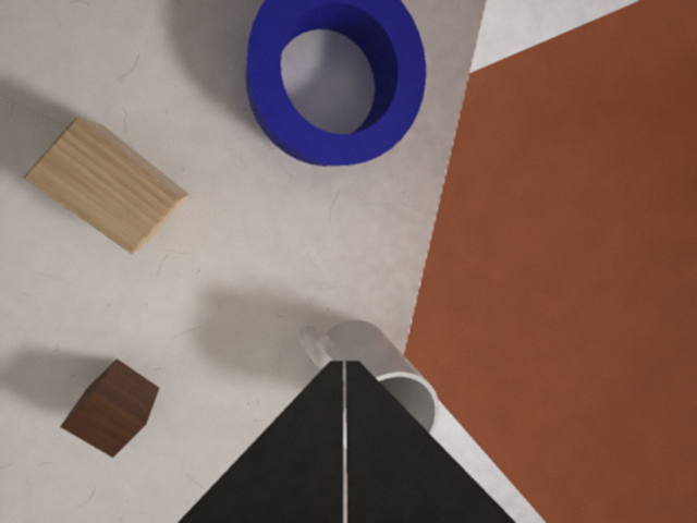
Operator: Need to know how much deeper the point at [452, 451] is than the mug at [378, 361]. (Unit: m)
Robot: approximately 0.963 m
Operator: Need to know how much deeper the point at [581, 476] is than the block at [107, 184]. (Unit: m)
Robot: approximately 0.258 m
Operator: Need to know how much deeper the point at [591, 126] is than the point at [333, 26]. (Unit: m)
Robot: approximately 0.264 m
